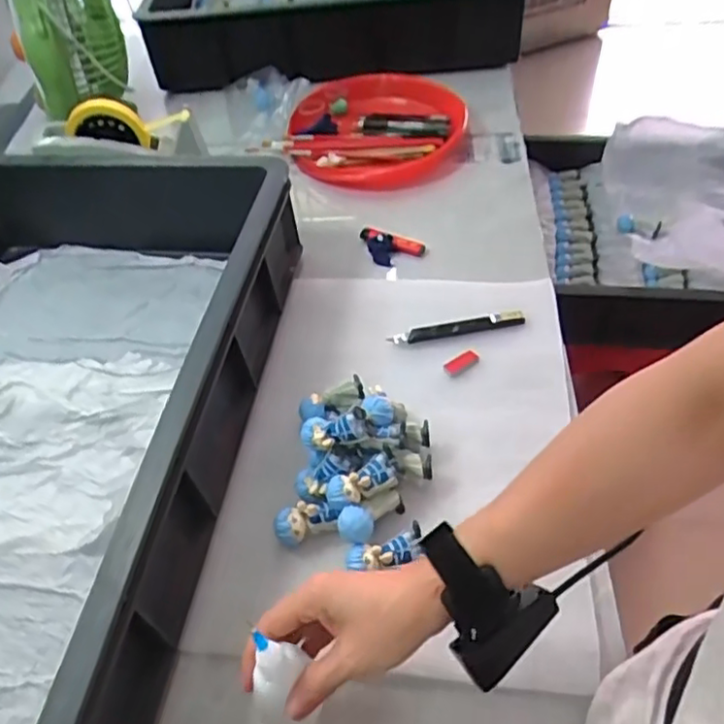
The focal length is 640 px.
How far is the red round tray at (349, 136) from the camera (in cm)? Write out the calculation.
Opposite edges: (286, 132), (466, 132)
True size across the line of sight ≈ 25.6 cm
Apparent size = 466 − 286 = 180 px
Distance from the camera = focal length × true size / apparent size = 640 × 25.6 / 180 = 91.0 cm
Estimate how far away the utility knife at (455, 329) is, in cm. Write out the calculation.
Opposite edges: (387, 340), (524, 316)
True size across the line of sight ≈ 14.3 cm
Apparent size = √((524 − 387)² + (340 − 316)²) = 139 px
Distance from the camera = focal length × true size / apparent size = 640 × 14.3 / 139 = 65.8 cm
